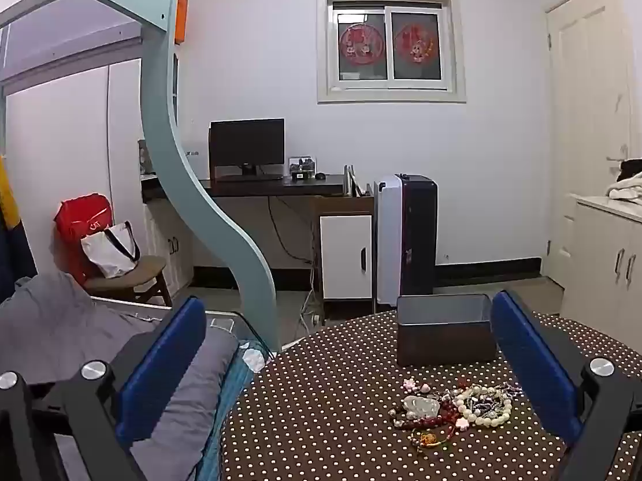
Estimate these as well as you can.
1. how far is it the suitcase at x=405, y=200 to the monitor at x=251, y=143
1.06 metres
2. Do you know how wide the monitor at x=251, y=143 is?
0.31 metres
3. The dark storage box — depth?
0.43 metres
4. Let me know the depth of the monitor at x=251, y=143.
2.24 metres
